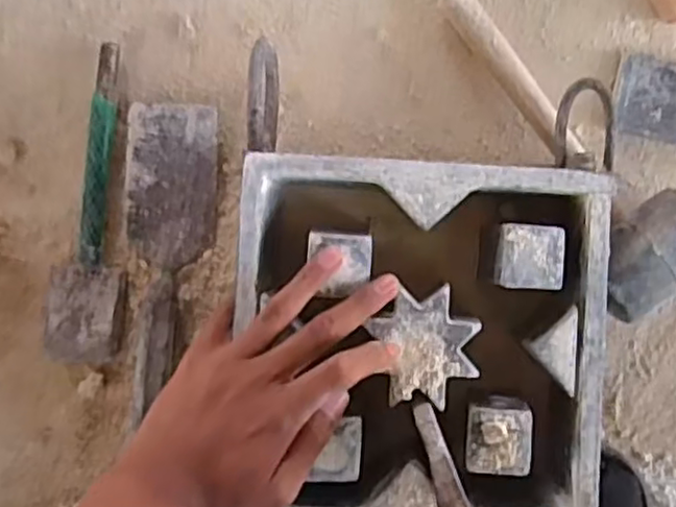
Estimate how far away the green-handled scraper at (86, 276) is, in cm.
53.8
